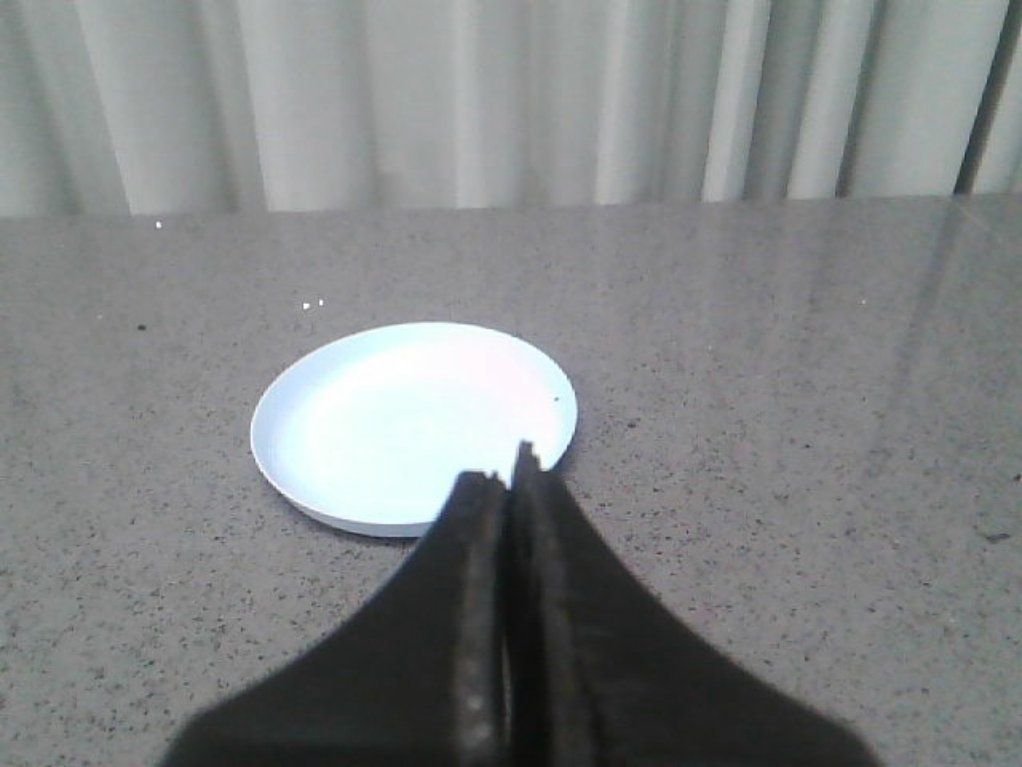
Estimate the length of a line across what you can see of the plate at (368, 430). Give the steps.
Physical size ≈ 18.3 cm
Opposite edges: (278, 489), (541, 351)
Size in the image = √((541 − 278)² + (489 − 351)²) = 297 px
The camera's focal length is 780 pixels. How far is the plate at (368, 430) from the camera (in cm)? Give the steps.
Depth = focal length × physical size / size in the image = 780 × 18.3 / 297 = 48.1 cm
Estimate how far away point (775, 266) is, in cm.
64.3
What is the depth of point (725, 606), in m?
0.359
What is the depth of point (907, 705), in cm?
31.7
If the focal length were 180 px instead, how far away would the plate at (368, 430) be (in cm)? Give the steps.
Depth = focal length × physical size / size in the image = 180 × 18.3 / 297 = 11.1 cm
